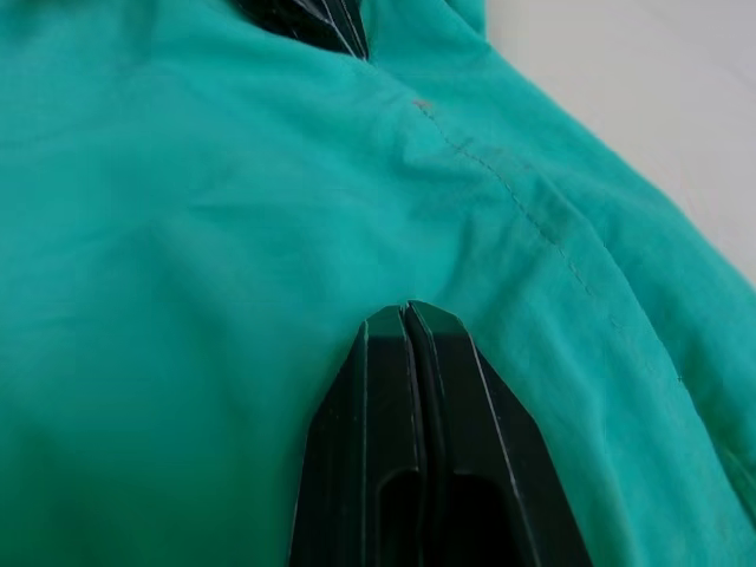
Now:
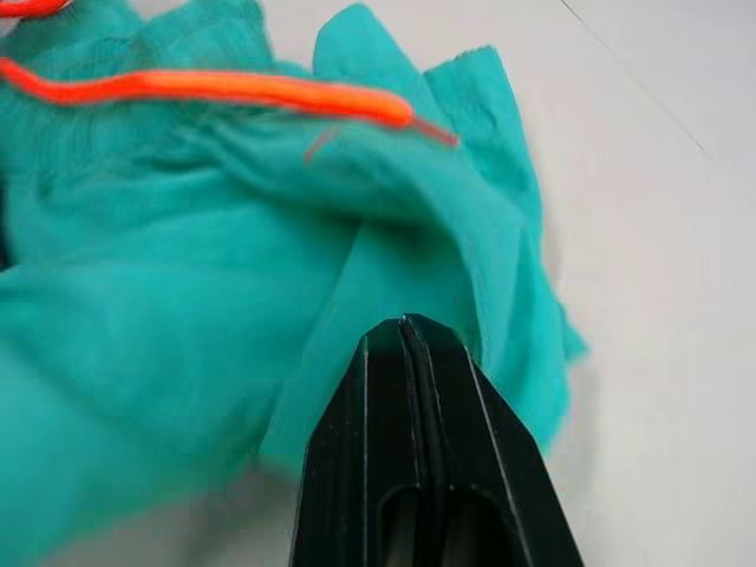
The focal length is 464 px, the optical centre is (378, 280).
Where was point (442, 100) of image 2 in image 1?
out of view
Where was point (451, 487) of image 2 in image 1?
on the gripper
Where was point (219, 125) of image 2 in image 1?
out of view
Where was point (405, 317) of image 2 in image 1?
on the gripper
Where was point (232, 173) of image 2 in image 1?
out of view
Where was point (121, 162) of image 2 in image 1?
out of view
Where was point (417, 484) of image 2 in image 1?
on the gripper
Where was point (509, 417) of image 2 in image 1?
on the gripper
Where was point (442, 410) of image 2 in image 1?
on the gripper
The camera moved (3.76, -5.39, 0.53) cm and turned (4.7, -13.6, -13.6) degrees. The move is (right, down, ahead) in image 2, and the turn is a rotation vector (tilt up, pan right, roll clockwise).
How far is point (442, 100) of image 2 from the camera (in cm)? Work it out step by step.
In image 1: out of view, so can't triangulate
Estimated depth ≈ 16.0 cm
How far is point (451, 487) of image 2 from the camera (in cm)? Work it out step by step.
In image 1: it moves with the camera, so can't triangulate
Estimated depth ≈ 5.6 cm
